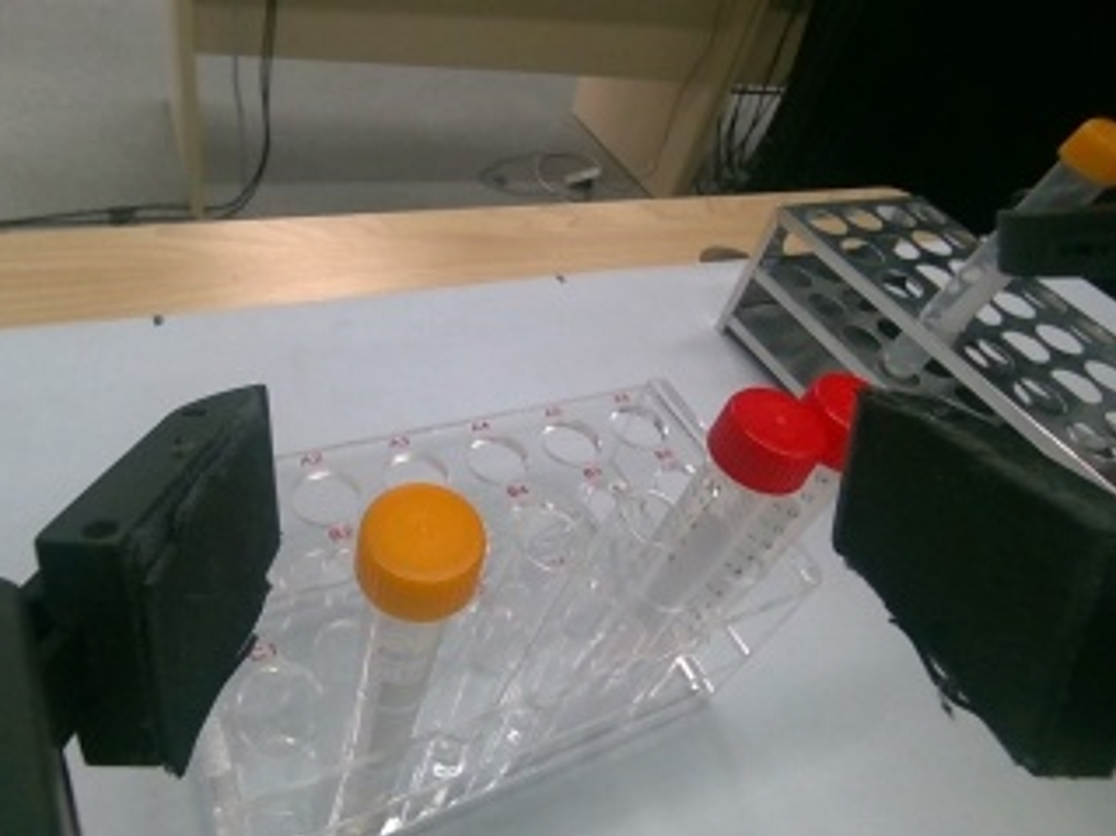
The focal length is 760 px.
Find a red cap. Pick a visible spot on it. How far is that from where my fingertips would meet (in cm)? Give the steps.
Where the fingertips would meet: pixel (546, 433), depth ~ 11.2 cm
Red cap: pixel (764, 442), depth ~ 14.5 cm
Ahead = object depth - fingertip depth = 14.5 - 11.2 = 3.3 cm
Right of the fingertips ~ 4.5 cm
Down from the fingertips ~ 0.2 cm
Distance = sqrt(ahead**2 + right**2 + down**2) = sqrt(3.3**2 + 4.5**2 + 0.2**2) = 5.6 cm
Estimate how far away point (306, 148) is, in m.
1.881
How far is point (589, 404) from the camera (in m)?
0.230
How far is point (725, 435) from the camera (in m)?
0.151
